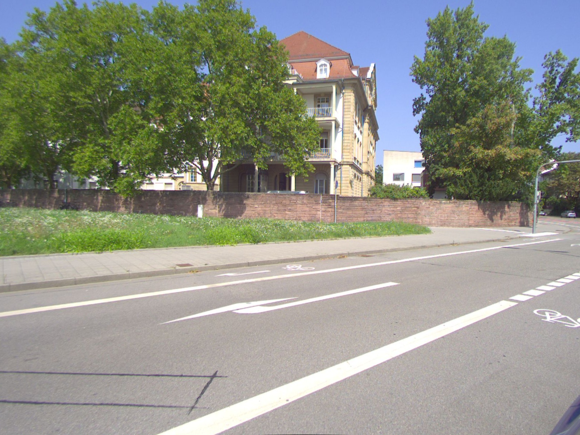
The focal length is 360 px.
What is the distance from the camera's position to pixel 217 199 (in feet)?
104

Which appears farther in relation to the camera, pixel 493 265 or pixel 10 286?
pixel 493 265

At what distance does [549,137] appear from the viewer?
30.9 metres

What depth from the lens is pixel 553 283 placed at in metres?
7.46

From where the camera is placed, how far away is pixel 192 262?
9.30 m

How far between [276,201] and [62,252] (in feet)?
69.1

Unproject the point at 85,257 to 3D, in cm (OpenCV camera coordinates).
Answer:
(-512, 97, 926)

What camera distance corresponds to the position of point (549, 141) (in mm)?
31127

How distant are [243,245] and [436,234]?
1203cm

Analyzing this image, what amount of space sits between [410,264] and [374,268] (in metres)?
1.41

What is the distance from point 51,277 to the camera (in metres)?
7.22

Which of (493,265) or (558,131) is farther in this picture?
(558,131)

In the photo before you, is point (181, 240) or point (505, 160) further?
point (505, 160)

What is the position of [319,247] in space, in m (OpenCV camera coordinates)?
(1.07, 1.02, 12.89)

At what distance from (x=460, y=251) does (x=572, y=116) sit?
2479 centimetres

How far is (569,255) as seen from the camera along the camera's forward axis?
12.3 m

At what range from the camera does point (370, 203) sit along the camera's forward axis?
2887 centimetres

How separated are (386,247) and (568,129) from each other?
27.1 metres

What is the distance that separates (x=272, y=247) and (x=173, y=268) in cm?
426

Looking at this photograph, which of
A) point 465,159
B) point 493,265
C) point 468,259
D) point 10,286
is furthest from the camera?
point 465,159

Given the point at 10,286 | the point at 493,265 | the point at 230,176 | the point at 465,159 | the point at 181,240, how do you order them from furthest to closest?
1. the point at 230,176
2. the point at 465,159
3. the point at 181,240
4. the point at 493,265
5. the point at 10,286

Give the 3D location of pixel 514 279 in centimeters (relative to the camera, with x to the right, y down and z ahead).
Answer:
(502, 134, 787)

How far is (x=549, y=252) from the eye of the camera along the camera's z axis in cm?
1334
